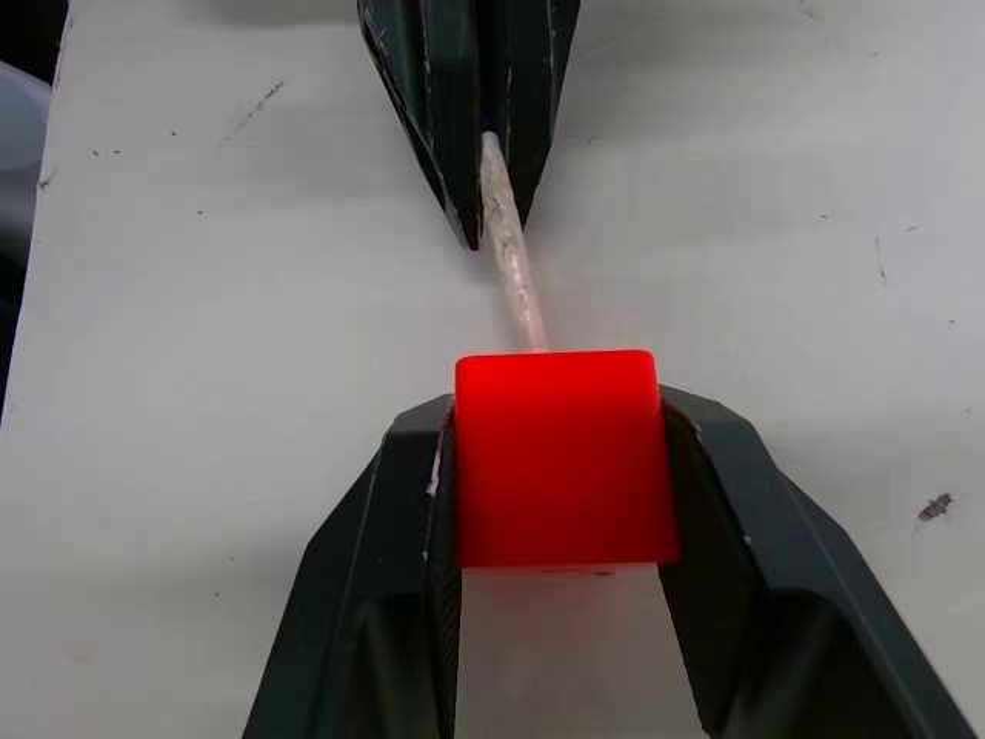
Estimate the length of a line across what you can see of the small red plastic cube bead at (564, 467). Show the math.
Real span ≈ 2.8 cm
Edges: (560, 353), (568, 569)
Span in pixels = √((568 - 560)² + (569 - 353)²) = 216 px
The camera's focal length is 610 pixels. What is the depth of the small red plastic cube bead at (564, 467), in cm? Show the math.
Depth = focal length · real span / span in pixels = 610 · 2.8 / 216 = 7.9 cm
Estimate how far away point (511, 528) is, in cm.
7.6
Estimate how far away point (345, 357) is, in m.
0.10
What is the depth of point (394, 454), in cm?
7.2
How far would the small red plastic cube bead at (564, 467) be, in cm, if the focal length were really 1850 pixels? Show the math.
Depth = focal length · real span / span in pixels = 1850 · 2.8 / 216 = 24.0 cm
